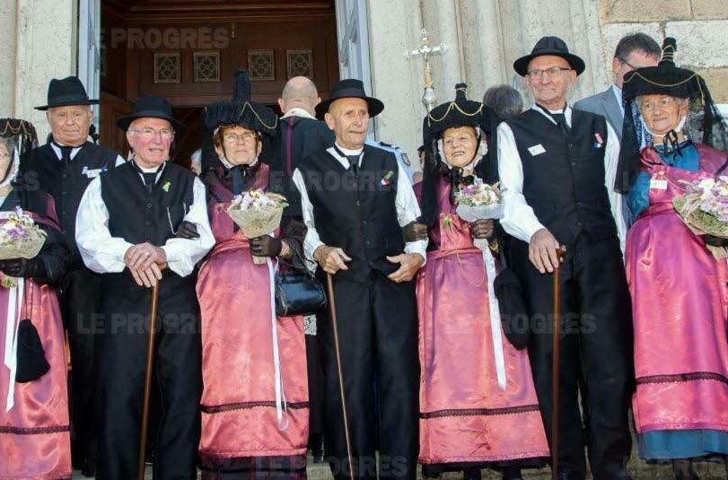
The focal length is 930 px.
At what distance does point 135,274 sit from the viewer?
4137 millimetres

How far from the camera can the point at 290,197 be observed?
4.55 metres

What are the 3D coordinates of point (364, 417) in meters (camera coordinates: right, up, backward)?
(0.00, -0.80, -4.21)

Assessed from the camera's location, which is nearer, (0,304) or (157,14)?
(0,304)

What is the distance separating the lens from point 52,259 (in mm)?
4188

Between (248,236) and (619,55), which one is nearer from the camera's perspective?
(248,236)

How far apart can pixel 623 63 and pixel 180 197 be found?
8.51ft

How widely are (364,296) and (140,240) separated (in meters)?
1.08

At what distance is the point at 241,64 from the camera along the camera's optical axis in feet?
34.9

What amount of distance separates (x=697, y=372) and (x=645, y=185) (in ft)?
2.96

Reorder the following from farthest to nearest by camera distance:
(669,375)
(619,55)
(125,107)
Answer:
(125,107), (619,55), (669,375)

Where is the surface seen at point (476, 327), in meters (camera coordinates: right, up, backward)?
(0.52, -0.40, -4.33)

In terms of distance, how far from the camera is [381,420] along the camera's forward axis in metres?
4.25

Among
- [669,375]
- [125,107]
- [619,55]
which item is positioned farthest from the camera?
[125,107]

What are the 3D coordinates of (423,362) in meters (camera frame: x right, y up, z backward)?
(0.28, -0.58, -4.37)

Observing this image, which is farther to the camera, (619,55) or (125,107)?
(125,107)

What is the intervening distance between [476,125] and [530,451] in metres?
1.57

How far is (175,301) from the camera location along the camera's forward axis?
4248 millimetres

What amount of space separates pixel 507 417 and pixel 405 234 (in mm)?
991

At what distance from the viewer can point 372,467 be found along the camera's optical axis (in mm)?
4147

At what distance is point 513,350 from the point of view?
4282mm

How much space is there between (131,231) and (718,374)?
271cm

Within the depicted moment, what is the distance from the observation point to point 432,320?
4.40 m
